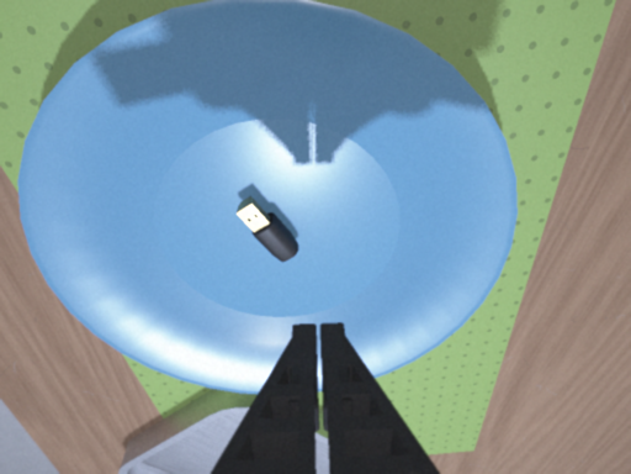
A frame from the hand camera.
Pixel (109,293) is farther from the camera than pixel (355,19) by 7.1 centimeters.
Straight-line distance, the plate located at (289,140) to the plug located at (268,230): 3.7 centimeters.
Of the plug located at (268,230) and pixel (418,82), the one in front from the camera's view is pixel (418,82).
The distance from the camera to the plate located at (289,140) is 15.4 centimeters.
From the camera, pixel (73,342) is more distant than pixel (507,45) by 8.8 centimeters.
